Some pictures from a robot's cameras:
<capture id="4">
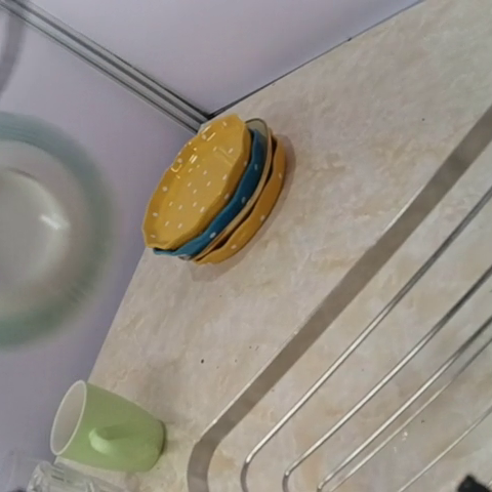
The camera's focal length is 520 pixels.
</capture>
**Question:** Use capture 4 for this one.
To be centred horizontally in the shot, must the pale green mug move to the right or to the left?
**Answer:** right

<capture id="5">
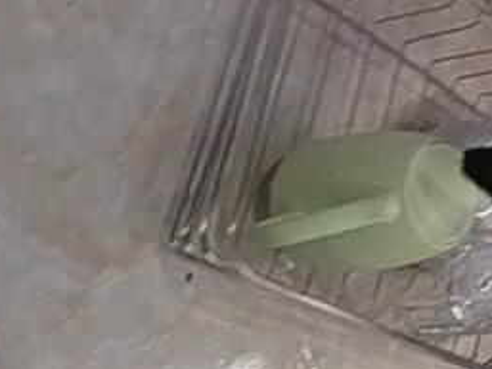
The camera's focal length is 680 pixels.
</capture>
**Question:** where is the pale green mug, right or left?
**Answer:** right

